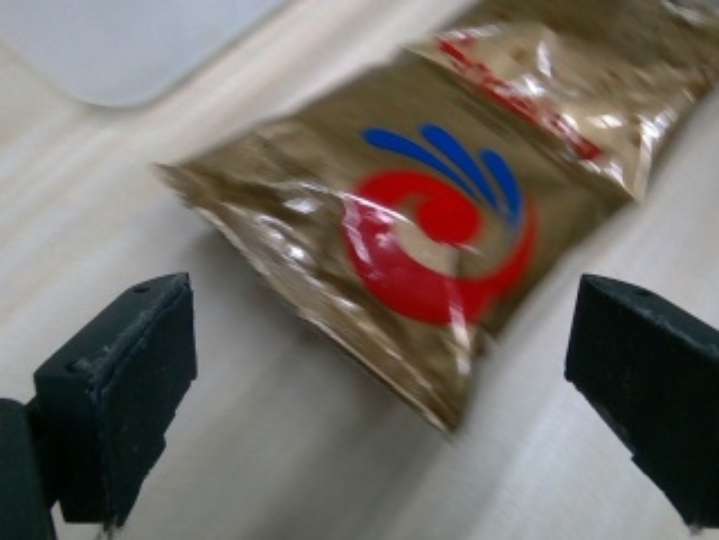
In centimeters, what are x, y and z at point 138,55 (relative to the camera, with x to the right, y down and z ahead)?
(-7.8, -7.5, 16.7)

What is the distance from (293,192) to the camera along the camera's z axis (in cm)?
12.8

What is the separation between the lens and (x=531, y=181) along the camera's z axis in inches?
5.80

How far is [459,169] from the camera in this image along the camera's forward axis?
0.141 metres

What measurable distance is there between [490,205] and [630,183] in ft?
0.192

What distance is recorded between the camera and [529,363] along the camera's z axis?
0.475 feet

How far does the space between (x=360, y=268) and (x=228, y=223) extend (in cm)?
3.6

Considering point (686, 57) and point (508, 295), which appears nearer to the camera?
point (508, 295)

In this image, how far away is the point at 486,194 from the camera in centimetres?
14.0

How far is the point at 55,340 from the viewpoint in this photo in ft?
0.421

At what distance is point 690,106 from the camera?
17.9 cm

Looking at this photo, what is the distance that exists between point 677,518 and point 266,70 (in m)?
0.187

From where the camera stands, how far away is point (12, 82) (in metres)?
0.158

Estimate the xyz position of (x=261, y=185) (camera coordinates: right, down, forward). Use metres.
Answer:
(-0.026, -0.022, 0.128)

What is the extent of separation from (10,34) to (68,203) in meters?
0.073

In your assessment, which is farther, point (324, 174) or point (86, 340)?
point (324, 174)

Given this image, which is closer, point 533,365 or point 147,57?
point 533,365

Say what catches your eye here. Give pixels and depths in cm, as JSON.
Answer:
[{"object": "bag", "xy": [425, 212], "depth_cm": 13.1}]
